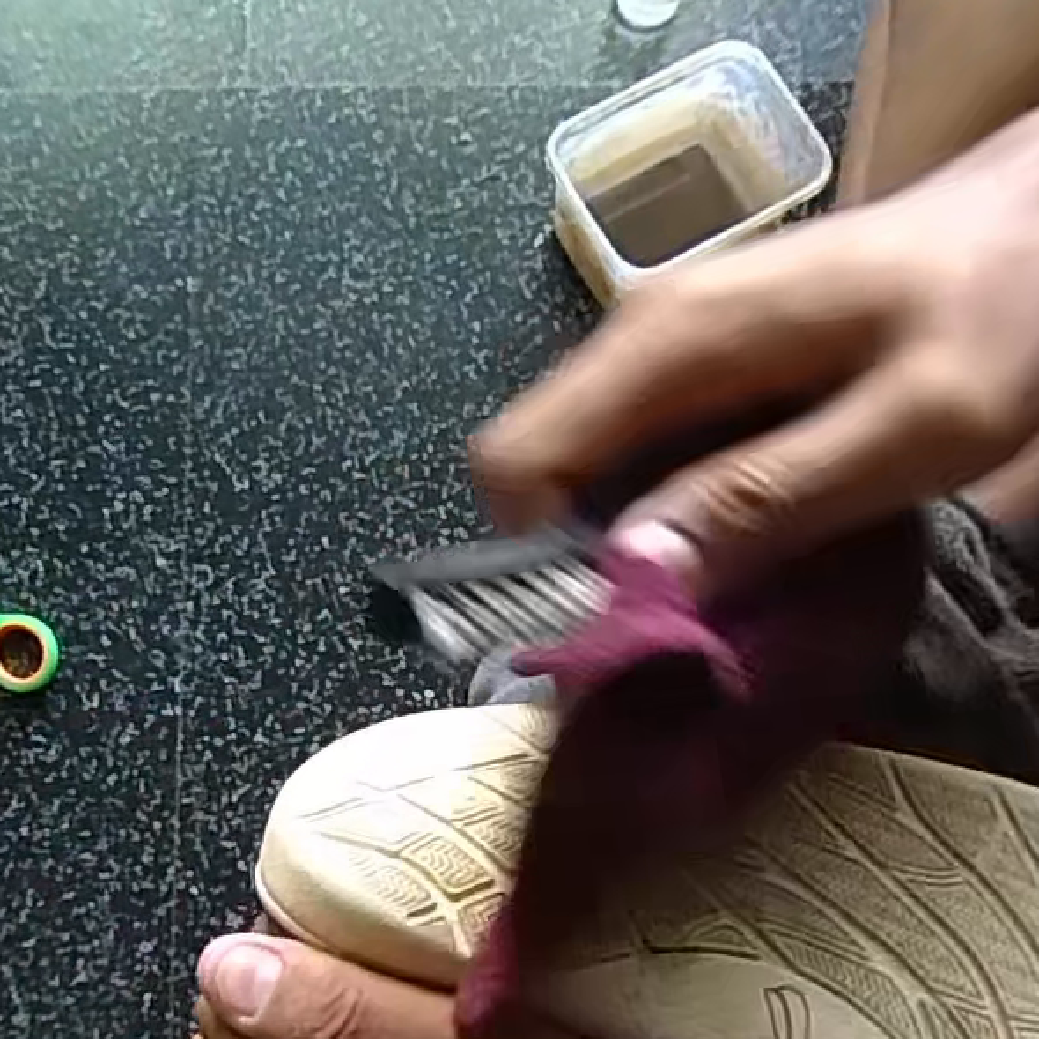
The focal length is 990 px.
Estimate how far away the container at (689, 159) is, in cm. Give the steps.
Endpoints: (556, 235), (802, 106)
Physical span ~ 12.6 cm
Apparent span = sqrt((802 - 556)**2 + (235 - 106)**2) = 278 px
Depth = focal length * physical span / apparent span = 990 * 12.6 / 278 = 44.9 cm
